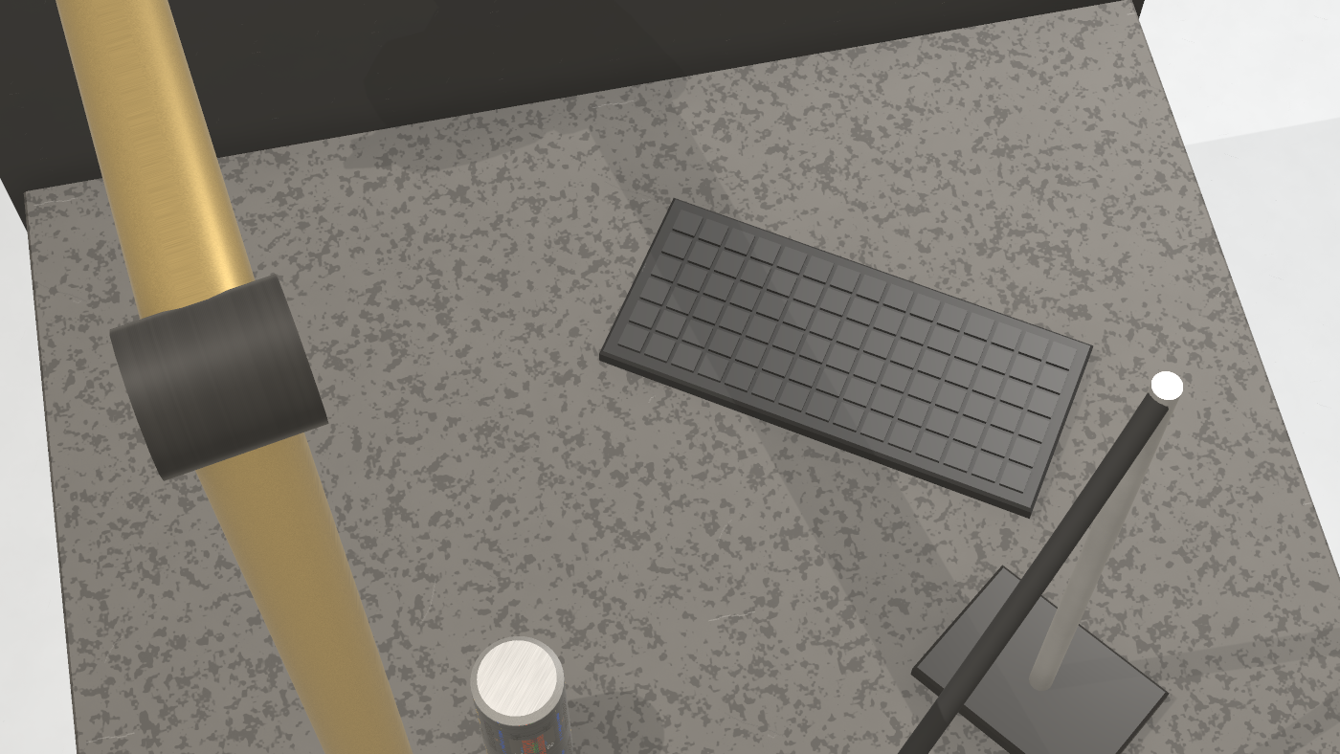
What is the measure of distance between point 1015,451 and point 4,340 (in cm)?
140.8

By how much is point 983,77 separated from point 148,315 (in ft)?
3.22

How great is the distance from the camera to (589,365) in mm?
1538

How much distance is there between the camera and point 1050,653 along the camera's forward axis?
1362 mm

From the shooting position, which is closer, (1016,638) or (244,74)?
(1016,638)

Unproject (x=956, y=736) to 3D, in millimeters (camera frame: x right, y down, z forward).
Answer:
(177, 222, 1423)

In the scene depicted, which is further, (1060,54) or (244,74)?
(1060,54)

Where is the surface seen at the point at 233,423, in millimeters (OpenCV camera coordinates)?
(-140, 15, 738)

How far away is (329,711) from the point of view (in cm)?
102.1

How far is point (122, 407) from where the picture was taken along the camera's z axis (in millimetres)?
1525

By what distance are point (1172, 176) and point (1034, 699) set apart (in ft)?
1.33

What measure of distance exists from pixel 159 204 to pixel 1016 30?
0.99 meters

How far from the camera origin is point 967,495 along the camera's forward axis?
1.49 meters

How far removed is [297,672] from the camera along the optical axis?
978 mm

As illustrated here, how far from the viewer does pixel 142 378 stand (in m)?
0.73

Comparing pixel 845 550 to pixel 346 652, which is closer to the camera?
pixel 346 652

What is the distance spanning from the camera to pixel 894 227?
1585 mm

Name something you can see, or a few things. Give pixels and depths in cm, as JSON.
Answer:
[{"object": "can", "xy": [521, 698], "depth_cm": 129.4}]
